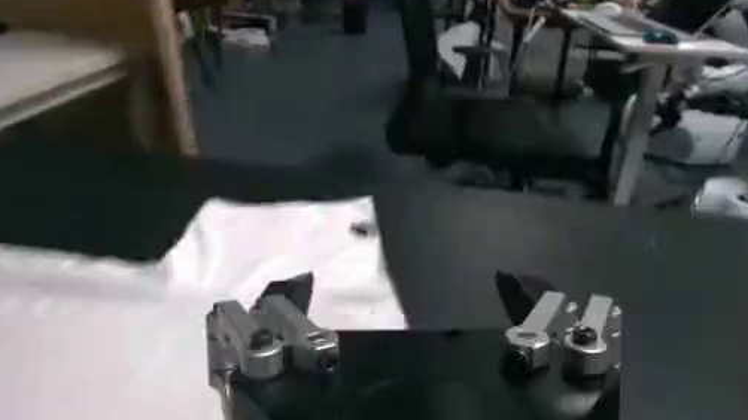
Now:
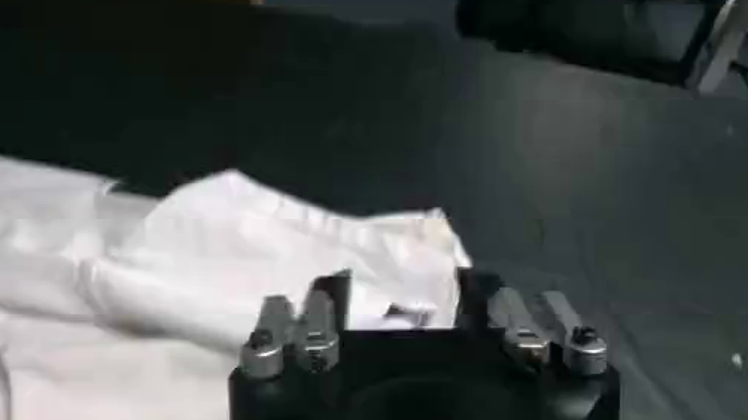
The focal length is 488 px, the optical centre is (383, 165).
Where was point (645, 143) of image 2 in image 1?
[573, 265]
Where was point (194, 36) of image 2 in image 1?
[104, 195]
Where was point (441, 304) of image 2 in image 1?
out of view
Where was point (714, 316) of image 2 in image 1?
out of view
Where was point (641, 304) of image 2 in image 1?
out of view
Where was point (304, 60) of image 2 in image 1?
hidden
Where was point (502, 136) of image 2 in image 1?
[431, 275]
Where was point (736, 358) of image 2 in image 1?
out of view
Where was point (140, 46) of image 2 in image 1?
[42, 212]
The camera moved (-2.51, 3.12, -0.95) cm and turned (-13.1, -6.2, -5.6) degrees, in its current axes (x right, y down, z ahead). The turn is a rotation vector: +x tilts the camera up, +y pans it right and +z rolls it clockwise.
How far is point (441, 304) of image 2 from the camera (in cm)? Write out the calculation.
Match in image 1: out of view, so can't triangulate
Depth by eye ≈ 27.3 cm
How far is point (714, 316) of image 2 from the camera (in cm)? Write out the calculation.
Match in image 1: out of view, so can't triangulate
Depth by eye ≈ 31.3 cm
